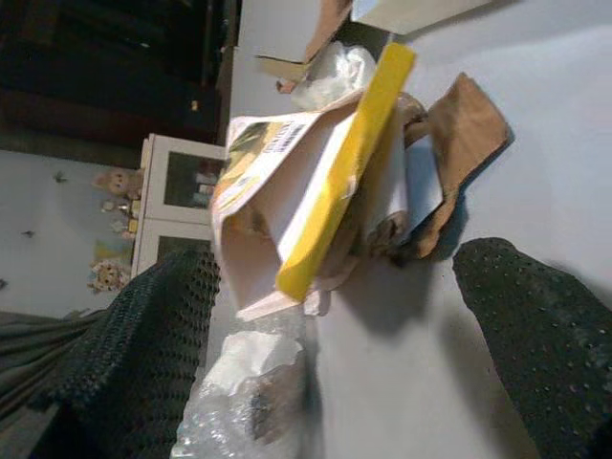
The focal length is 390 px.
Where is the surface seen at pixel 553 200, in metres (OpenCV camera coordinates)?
(0.068, -0.007, 0.107)

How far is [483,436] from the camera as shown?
11.8cm

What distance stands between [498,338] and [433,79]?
11.1cm

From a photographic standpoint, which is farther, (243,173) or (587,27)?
(243,173)

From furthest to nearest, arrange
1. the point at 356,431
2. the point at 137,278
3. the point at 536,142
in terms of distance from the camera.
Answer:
the point at 356,431, the point at 536,142, the point at 137,278

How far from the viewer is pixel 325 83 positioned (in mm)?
221

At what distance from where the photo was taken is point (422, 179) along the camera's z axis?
155mm

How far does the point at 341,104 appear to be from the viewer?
176 mm

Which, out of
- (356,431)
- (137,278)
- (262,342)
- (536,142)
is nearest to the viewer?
(137,278)

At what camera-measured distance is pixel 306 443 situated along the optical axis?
0.782 ft

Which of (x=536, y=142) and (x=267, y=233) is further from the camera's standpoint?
(x=267, y=233)

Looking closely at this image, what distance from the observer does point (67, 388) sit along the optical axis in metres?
0.056

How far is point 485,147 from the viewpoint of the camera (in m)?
0.131

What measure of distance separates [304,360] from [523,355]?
202 mm

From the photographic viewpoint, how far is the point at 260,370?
0.247 meters

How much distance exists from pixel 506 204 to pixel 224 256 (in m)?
0.122

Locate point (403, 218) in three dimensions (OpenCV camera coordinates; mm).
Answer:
(38, -3, 155)

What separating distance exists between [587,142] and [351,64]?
131 mm

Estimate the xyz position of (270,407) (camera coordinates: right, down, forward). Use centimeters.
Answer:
(-2.5, 11.6, 24.7)

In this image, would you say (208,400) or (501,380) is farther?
(208,400)

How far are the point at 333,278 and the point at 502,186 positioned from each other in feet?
0.366

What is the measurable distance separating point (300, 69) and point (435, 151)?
0.119 meters

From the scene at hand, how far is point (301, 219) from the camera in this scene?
179 millimetres
